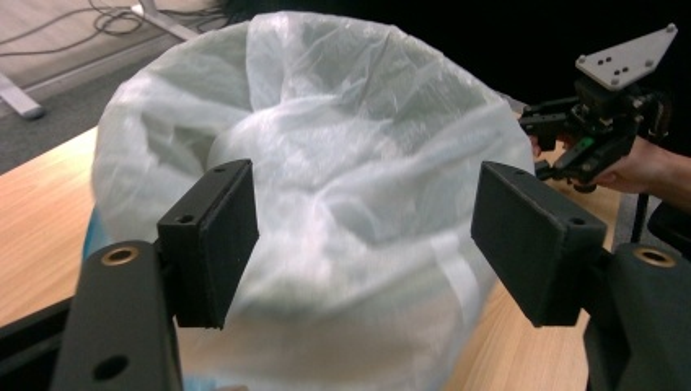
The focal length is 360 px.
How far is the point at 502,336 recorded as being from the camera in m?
0.326

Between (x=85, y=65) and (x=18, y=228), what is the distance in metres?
1.544

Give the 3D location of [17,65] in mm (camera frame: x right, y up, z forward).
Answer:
(-1377, 544, 1475)

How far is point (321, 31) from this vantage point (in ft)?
0.787

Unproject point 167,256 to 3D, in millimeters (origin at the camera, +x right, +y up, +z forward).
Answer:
(-37, -13, 74)

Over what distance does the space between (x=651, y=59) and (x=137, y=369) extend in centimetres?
40.7

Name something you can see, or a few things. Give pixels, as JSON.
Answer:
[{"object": "bag", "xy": [326, 123]}]

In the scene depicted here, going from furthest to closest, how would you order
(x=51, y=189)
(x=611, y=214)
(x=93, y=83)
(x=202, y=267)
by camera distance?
(x=93, y=83) → (x=611, y=214) → (x=51, y=189) → (x=202, y=267)

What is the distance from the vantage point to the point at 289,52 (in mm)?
241

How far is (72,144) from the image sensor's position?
0.425m

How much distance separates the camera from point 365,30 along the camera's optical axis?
23.7 cm

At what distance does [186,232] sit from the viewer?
0.072 m

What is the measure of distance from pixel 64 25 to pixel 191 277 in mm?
2264

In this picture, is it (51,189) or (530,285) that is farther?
(51,189)

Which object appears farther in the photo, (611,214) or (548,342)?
(611,214)

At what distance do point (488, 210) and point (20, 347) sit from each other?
110 mm

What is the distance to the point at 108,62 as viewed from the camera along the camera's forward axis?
1555 millimetres

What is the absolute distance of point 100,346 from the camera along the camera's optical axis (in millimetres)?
51
